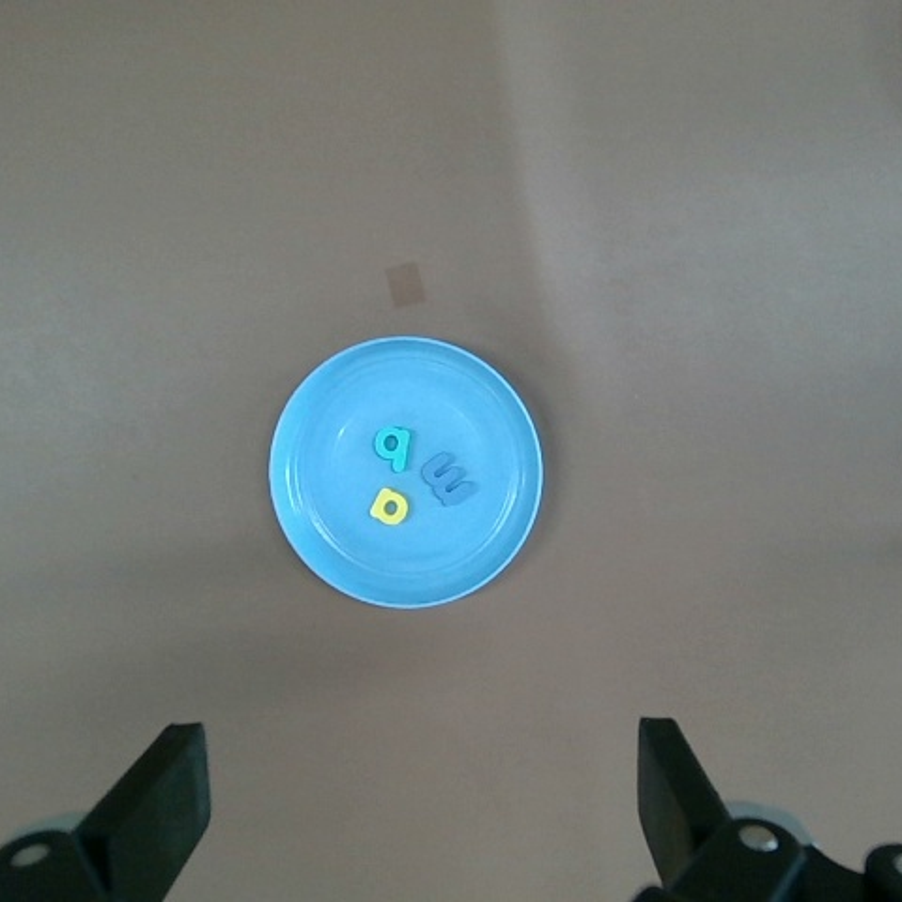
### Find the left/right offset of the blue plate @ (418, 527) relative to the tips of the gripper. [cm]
left by 3

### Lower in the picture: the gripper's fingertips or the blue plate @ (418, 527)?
the gripper's fingertips

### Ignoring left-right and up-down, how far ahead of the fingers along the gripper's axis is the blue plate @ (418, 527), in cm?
38

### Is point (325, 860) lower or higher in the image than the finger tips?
lower

